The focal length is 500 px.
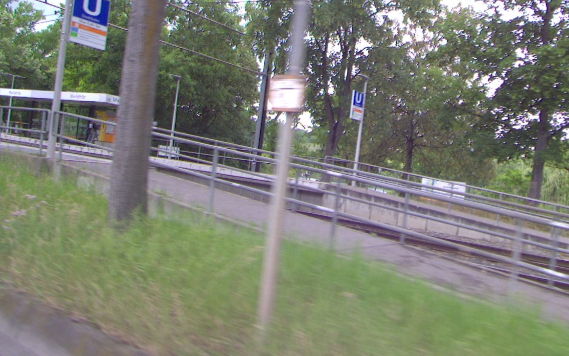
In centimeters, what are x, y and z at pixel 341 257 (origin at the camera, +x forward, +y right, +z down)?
(576, 66, 88)

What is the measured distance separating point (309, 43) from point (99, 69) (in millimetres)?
36459

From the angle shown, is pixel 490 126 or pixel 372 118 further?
pixel 372 118

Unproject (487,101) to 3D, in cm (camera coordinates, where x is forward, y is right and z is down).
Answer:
(1656, 698, -254)

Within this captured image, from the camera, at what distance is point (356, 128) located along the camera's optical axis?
22102mm

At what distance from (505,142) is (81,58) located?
28.1 meters

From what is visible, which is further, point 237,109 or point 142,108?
point 237,109

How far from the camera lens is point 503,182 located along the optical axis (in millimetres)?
42666

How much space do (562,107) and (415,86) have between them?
6687 mm

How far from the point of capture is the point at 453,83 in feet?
67.4

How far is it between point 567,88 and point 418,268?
11962 millimetres

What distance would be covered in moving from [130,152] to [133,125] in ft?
0.90

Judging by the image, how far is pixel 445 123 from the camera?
1985cm

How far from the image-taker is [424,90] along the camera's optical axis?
23409mm

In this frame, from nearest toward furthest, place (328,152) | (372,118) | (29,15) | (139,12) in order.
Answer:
(139,12) < (328,152) < (372,118) < (29,15)

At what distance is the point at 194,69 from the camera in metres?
34.1

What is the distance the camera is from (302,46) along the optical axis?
9.29 ft

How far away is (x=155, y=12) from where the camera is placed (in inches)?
214

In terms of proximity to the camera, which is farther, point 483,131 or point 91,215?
point 483,131

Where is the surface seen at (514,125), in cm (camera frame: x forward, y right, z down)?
(1807, 869, -193)

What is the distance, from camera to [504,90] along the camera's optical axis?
1649 centimetres

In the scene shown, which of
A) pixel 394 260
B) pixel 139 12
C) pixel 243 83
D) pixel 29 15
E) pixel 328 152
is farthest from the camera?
pixel 29 15

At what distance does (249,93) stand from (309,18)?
3706 centimetres
